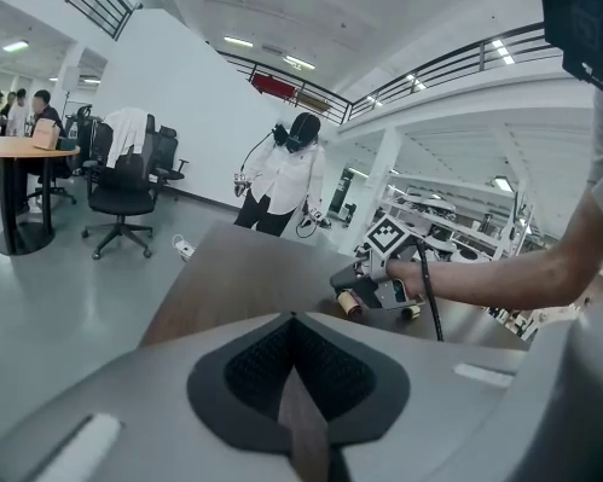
Operator: What is the depth value of pixel column 382, row 110?
[A] 8.60m
[B] 15.65m
[C] 2.60m
[D] 4.73m
Robot: C
Operator: What's the distance to pixel column 458, row 254 from the camera position?
[A] 1.39m
[B] 2.24m
Robot: A
Operator: What's the distance between pixel column 382, row 110 and pixel column 458, row 254?
[A] 5.60m
[B] 24.60m
[C] 11.74m
[D] 2.68m
Robot: D
Operator: Work out how far pixel column 435, row 94 is from pixel column 259, row 208.
[A] 4.98m
[B] 2.54m
Robot: B
Operator: Compare the depth of pixel column 435, row 94 and pixel column 337, row 125. Which is farther?
[A] pixel column 337, row 125
[B] pixel column 435, row 94
Robot: A
Operator: depth of pixel column 406, row 126 relative to pixel column 259, row 208, how much more
[A] 1.21m
[B] 0.86m
Robot: B
Operator: Along the viewing direction, how far away is pixel column 201, row 140?
[A] 2.69m
[B] 5.50m
Robot: A
